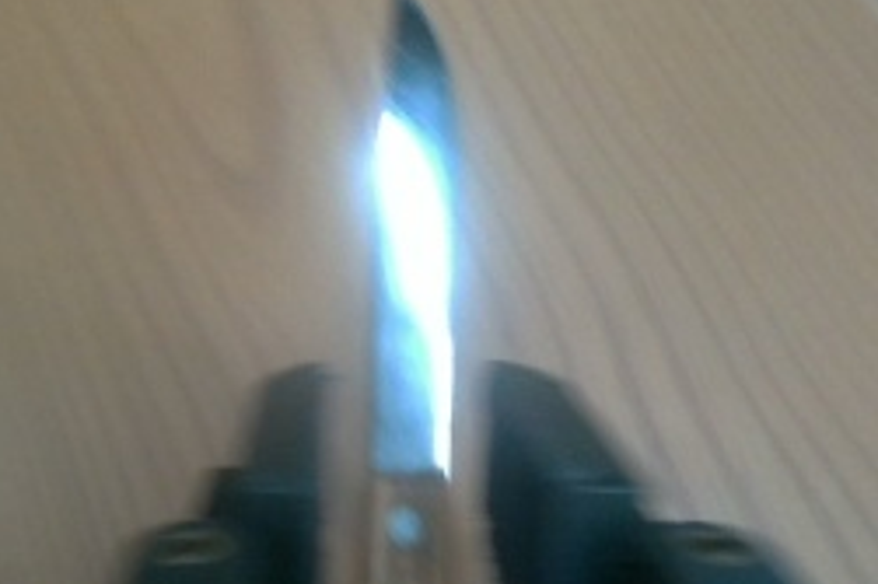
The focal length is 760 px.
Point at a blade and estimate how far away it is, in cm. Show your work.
Position in the image: (407, 155)
Edge pixels: (379, 234), (452, 234)
Size in pixels = 452 - 379 = 73 px
Actual size: about 1.5 cm
Distance from the camera = focal length * actual size / size in pixels = 760 * 1.5 / 73 = 15.6 cm
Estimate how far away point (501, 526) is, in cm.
8.9
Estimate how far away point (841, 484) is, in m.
0.135
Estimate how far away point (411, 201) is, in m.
0.155
